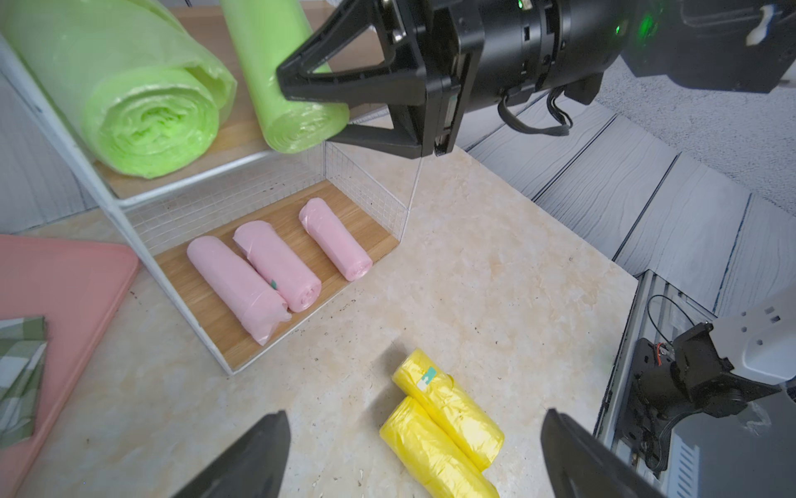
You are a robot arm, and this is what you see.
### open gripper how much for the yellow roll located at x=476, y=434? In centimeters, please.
The yellow roll located at x=476, y=434: about 4.5 centimeters.

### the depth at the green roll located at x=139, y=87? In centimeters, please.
Approximately 11.7 centimeters.

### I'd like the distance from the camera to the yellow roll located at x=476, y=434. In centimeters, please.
Looks like 30.4 centimeters.

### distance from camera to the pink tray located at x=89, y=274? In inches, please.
About 13.1 inches from the camera.

